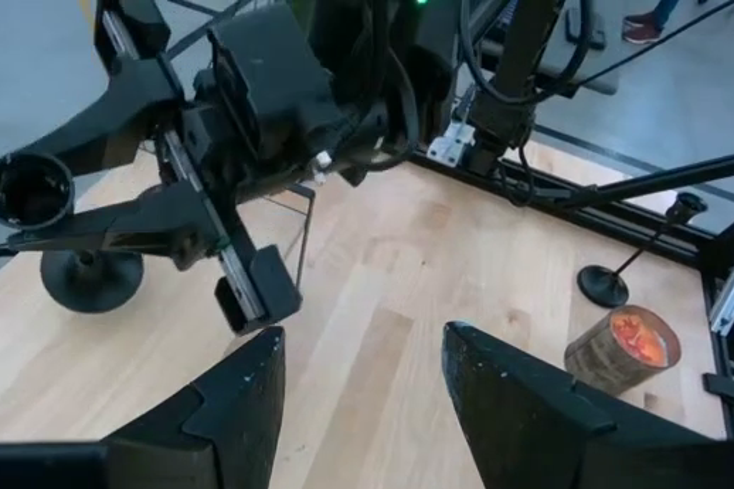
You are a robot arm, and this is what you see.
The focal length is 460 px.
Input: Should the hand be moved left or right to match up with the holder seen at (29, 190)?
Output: Left.
